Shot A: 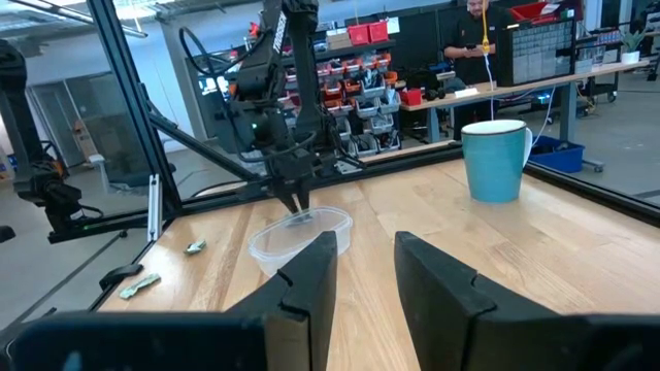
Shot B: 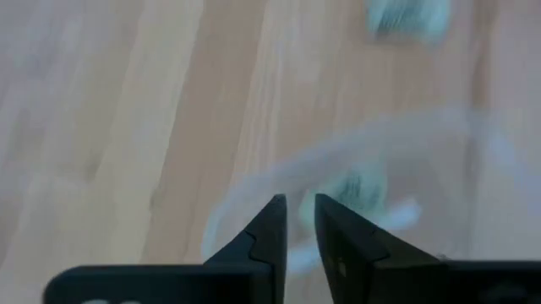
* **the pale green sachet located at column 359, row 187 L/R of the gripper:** right
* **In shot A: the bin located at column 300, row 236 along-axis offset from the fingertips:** 38.4 cm
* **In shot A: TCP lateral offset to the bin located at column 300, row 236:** 6.2 cm left
